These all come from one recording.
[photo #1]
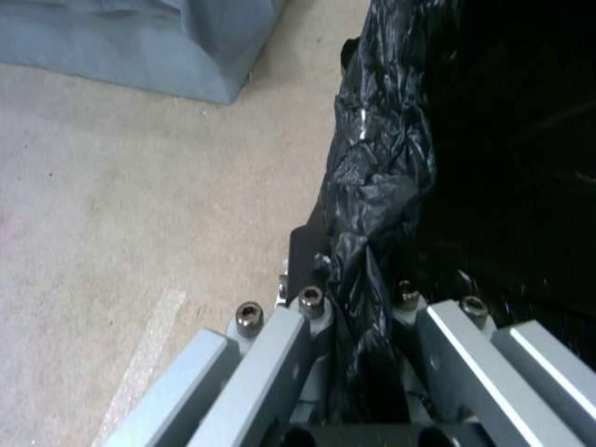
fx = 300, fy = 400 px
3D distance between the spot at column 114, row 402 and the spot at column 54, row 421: 0.096 m
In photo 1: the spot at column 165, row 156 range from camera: 0.653 m
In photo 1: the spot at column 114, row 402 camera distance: 0.453 m
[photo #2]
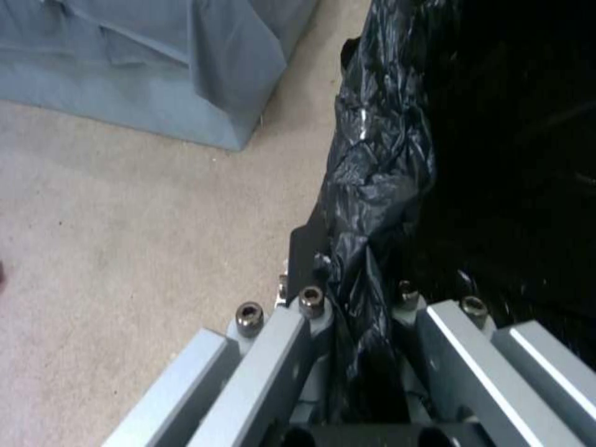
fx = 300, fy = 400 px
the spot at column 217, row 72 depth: 0.495 m
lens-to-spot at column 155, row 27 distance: 0.486 m
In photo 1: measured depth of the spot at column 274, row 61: 0.726 m
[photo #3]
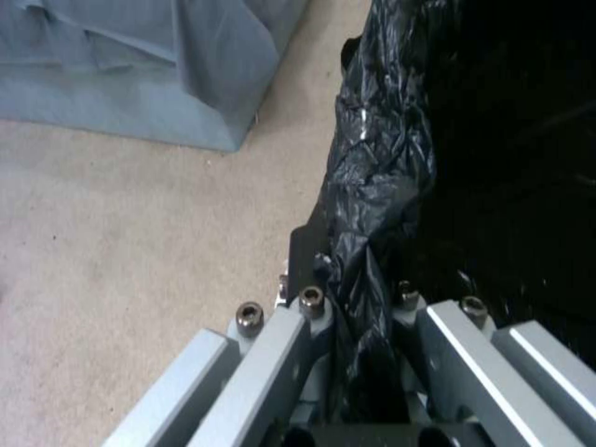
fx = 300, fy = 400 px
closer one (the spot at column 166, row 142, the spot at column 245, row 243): the spot at column 245, row 243
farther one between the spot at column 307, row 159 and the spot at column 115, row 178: the spot at column 115, row 178
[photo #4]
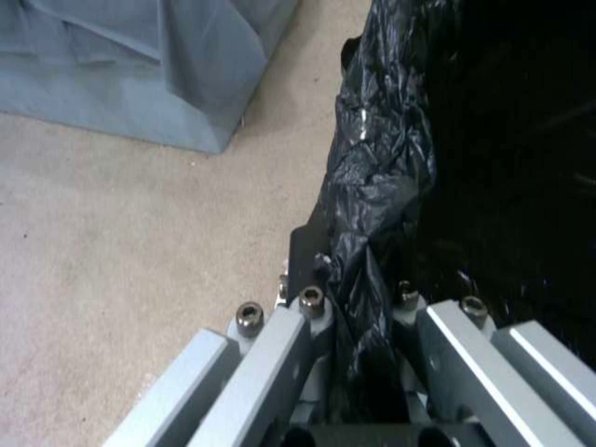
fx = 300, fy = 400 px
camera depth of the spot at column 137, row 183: 0.638 m
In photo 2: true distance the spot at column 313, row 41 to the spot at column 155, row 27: 0.418 m
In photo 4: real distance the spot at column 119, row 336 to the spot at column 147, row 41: 0.350 m
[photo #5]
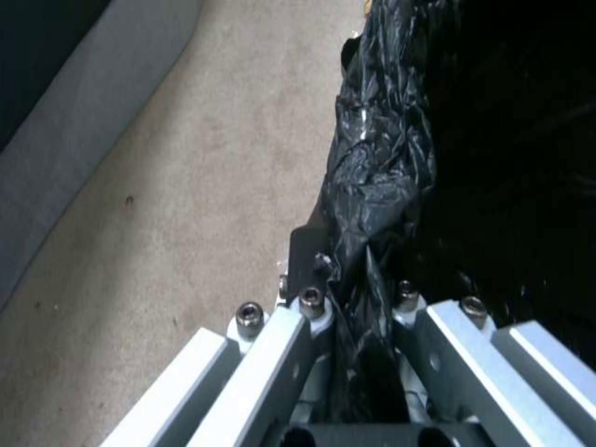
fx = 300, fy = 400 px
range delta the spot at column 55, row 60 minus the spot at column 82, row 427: 0.077 m
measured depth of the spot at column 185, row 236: 0.570 m
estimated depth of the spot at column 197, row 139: 0.676 m
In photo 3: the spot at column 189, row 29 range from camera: 0.434 m
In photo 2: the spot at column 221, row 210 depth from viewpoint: 0.605 m
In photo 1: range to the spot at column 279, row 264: 0.497 m
